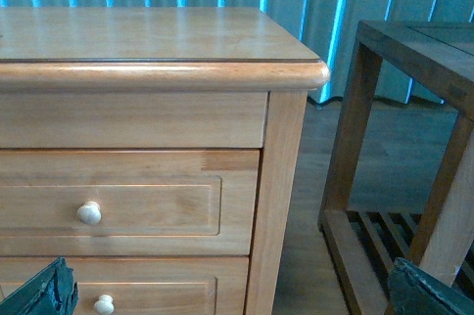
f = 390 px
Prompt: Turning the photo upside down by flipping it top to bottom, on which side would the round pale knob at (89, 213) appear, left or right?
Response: left

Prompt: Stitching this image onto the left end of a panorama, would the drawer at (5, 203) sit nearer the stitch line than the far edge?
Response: no

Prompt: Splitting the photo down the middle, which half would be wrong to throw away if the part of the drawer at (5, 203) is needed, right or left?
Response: left

